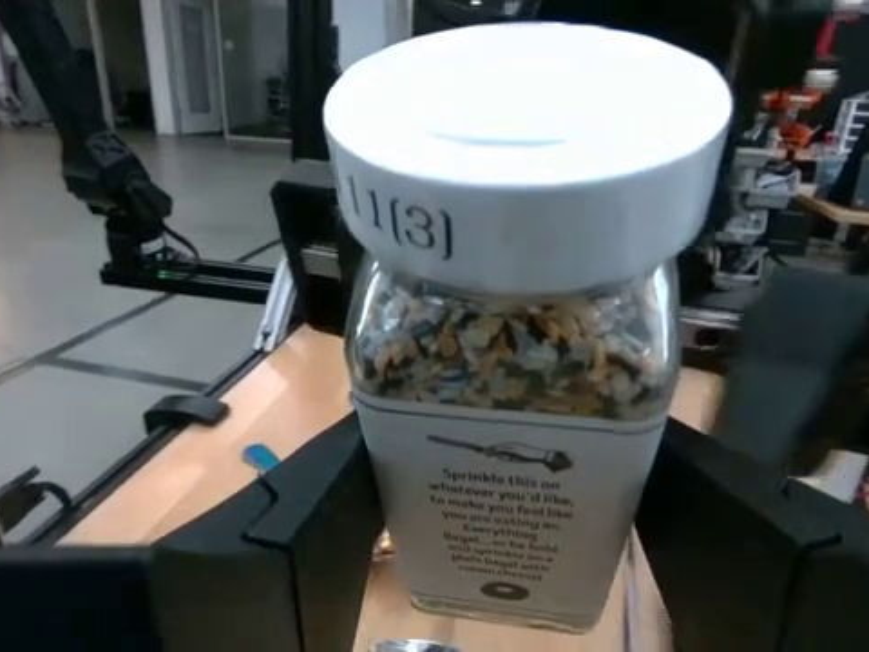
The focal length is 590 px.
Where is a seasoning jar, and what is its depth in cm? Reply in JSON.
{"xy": [525, 134], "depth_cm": 6.2}
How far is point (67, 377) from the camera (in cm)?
205.3
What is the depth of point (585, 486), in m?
0.08
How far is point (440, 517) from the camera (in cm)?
9.3
